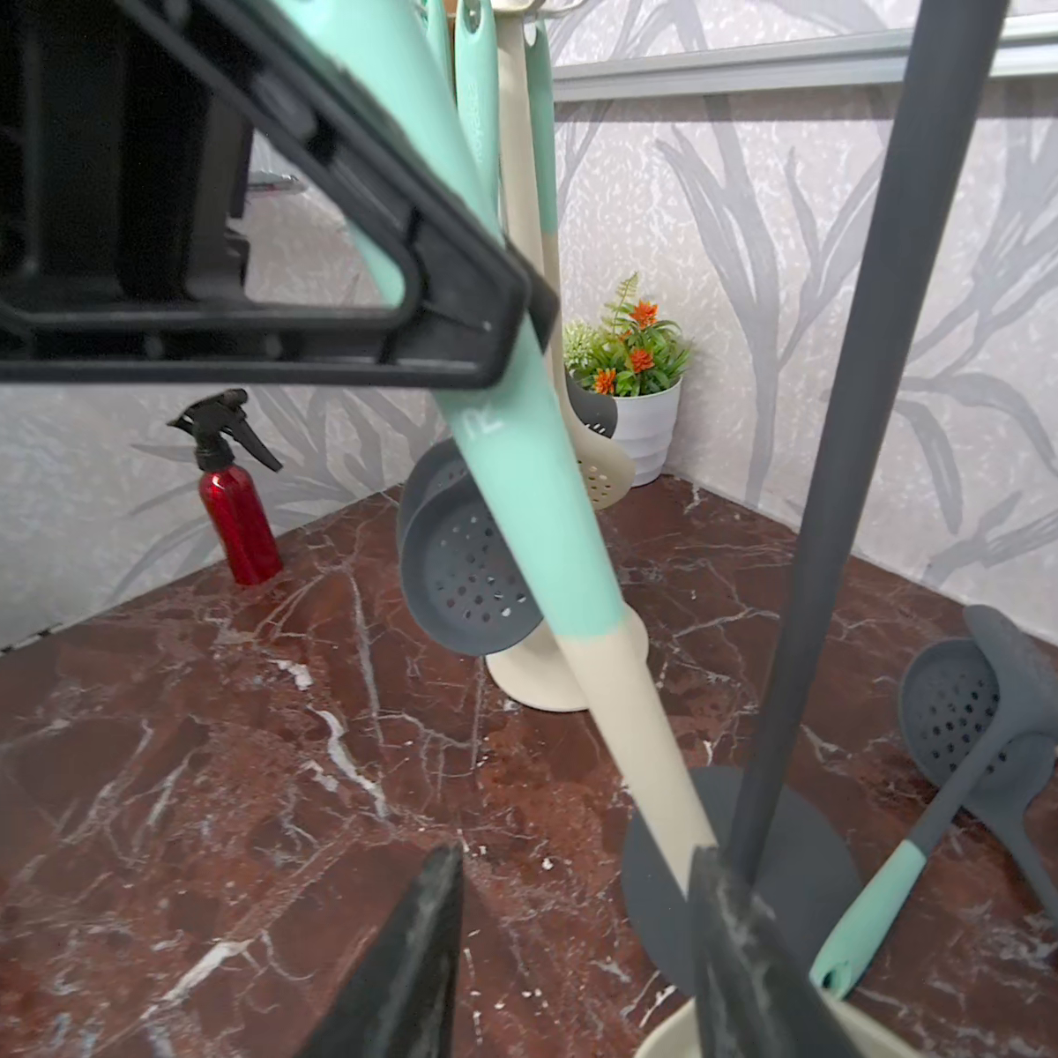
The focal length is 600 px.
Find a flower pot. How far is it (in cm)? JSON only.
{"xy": [645, 413], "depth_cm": 65.8}
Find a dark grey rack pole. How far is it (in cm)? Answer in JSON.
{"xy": [957, 53], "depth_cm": 14.2}
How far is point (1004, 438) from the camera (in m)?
0.50
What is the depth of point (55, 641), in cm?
55.1
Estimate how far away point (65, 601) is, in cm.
63.5
